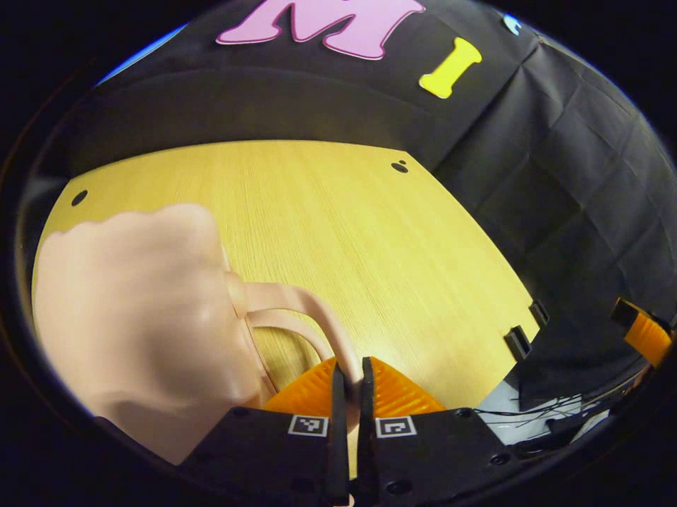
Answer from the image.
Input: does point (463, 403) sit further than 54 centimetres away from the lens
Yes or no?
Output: No.
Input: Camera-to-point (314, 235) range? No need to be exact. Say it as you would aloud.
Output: Thirty-three centimetres.
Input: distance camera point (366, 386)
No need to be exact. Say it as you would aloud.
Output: Ten centimetres.
